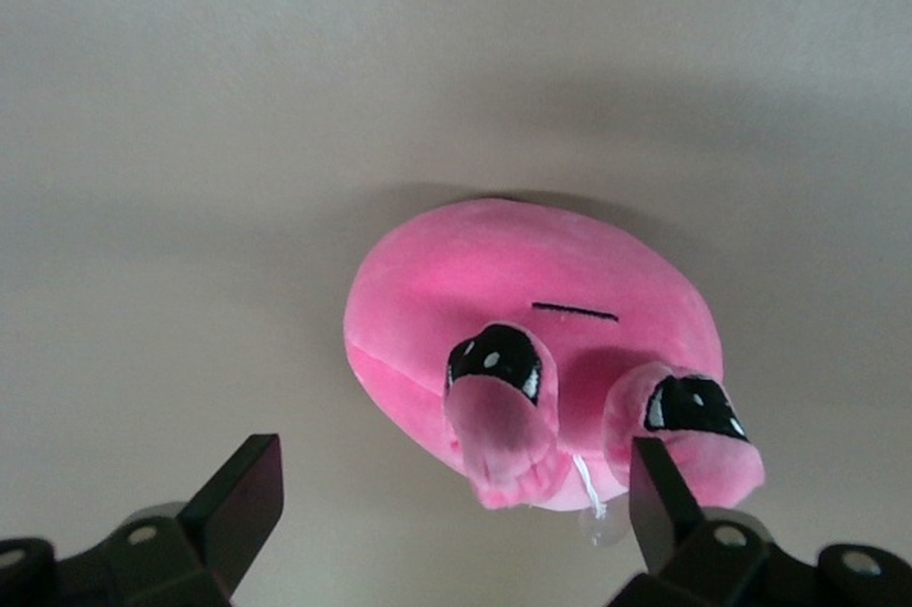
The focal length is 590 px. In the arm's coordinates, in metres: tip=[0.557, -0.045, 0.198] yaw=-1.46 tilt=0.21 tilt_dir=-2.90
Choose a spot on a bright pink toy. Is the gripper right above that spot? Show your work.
Bright pink toy: pixel (520, 333)
Where the gripper would land: (458, 398)
Offset right in the image ≈ 0.023 m
Offset up in the image ≈ 0.013 m
Image right, in the arm's axes = (cos(yaw), sin(yaw)) = (cos(-1.46), sin(-1.46)) = (0.111, -0.994)
Image up, in the arm's axes = (-sin(yaw), cos(yaw)) = (0.994, 0.111)
Move = offset right * image right + offset up * image up = 0.023 * (0.111, -0.994) + 0.013 * (0.994, 0.111) = (0.015, -0.021) m
Goal = tip + move = (0.557, -0.045) + (0.015, -0.021) = (0.572, -0.066) m
Distance to move = sqrt(0.015^2 + (-0.021)^2) = 0.026 m
Lined up (within 0.02 m)? 0.026 >= 0.02, so no
